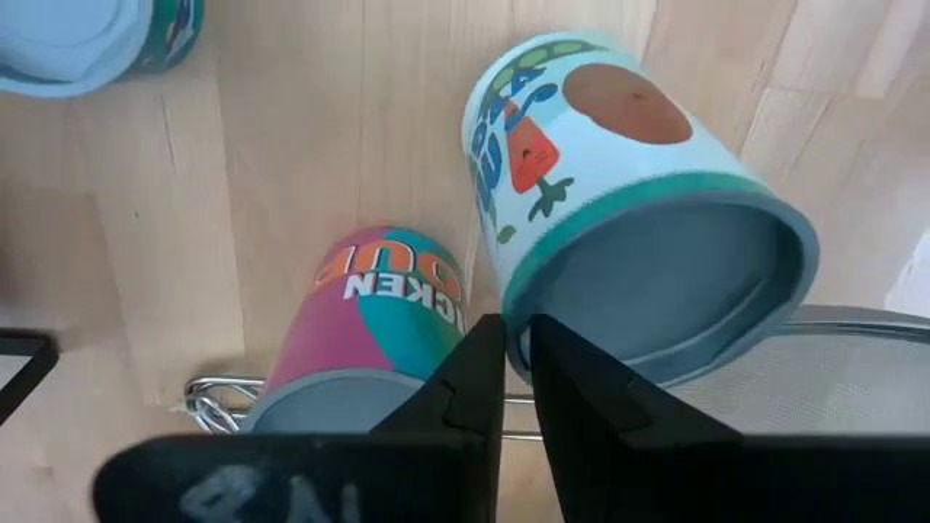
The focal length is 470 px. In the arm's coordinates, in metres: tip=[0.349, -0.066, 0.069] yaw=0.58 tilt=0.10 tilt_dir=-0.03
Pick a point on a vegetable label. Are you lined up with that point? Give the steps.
Vegetable label: pixel (640, 191)
Where the gripper would land: (473, 224)
Offset right in the picture ≈ 0.022 m
Offset up in the picture ≈ 0.038 m
Picture right, in the arm's axes = (cos(yaw), sin(yaw)) = (cos(0.58), sin(0.58)) = (0.836, 0.548)
Picture up, in the arm's axes = (-sin(yaw), cos(yaw)) = (-0.548, 0.836)
Move = offset right × picture right + offset up × picture up = 0.022 × (0.836, 0.548) + 0.038 × (-0.548, 0.836) = (-0.002, 0.044) m
Target = tip + move = (0.349, -0.066) + (-0.002, 0.044) = (0.347, -0.022) m
Distance to move = √((-0.002)² + 0.044²) = 0.044 m
Lined up (within 0.02 m)? 0.044 ≥ 0.02, so no
